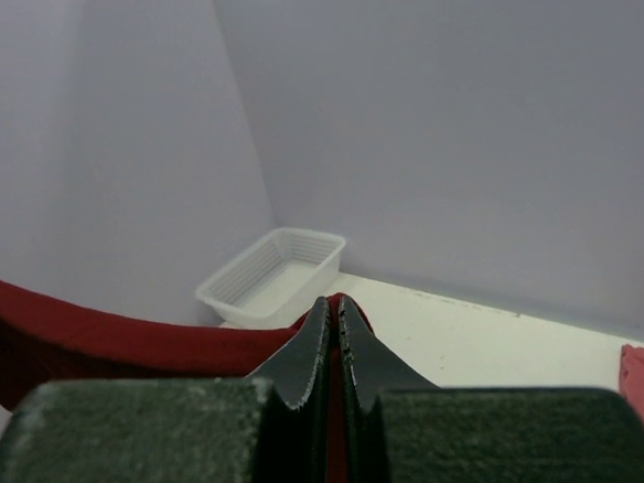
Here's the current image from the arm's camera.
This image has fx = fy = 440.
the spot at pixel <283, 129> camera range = 109.7 centimetres
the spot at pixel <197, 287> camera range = 112.4 centimetres
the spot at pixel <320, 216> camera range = 117.7 centimetres
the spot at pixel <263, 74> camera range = 104.4 centimetres
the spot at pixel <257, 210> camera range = 124.7 centimetres
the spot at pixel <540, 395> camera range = 3.3 centimetres
